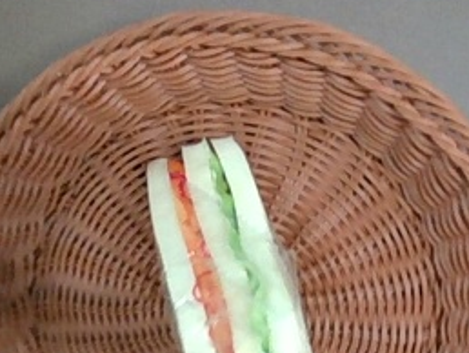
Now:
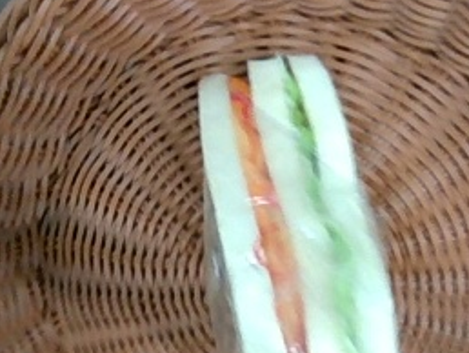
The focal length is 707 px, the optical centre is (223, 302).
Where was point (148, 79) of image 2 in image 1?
[103, 166]
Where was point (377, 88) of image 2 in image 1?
[280, 152]
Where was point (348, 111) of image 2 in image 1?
[261, 173]
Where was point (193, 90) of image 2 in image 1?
[140, 171]
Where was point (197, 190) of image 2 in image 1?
[152, 248]
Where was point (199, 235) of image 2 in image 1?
[158, 283]
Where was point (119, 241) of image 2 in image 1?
[96, 296]
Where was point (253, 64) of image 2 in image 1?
[185, 149]
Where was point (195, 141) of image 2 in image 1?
[146, 210]
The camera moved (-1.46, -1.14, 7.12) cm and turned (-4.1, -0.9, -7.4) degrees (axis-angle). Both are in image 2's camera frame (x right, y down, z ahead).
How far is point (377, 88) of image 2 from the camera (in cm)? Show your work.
Same point in image 1: (280, 152)
Lens distortion: small
Corrected for the turn = (280, 152) rotated by (4.1, 0.9, 7.4) degrees = (315, 108)
Disparity in x = 315 − 377 = -62 px
Pixels from centre = 315 − 223 = 92 px
Depth = (focal length × move right − pixels from centre × move ahead) ÷ disparity = (707 × (-1.46) − 92 × 7.12) ÷ (-62) = (-1032.22 − 655.04) ÷ (-62) = -1687.26 ÷ (-62) = 27.2 cm
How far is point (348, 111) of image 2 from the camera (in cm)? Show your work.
Same point in image 1: (261, 173)
Lens distortion: small
Corrected for the turn = (261, 173) rotated by (4.1, 0.9, 7.4) degrees = (293, 127)
Disparity in x = 293 − 348 = -55 px
Pixels from centre = 293 − 223 = 70 px
Depth = (focal length × move right − pixels from centre × move ahead) ÷ disparity = (707 × (-1.46) − 70 × 7.12) ÷ (-55) = (-1032.22 − 498.4) ÷ (-55) = -1530.62 ÷ (-55) = 27.8 cm
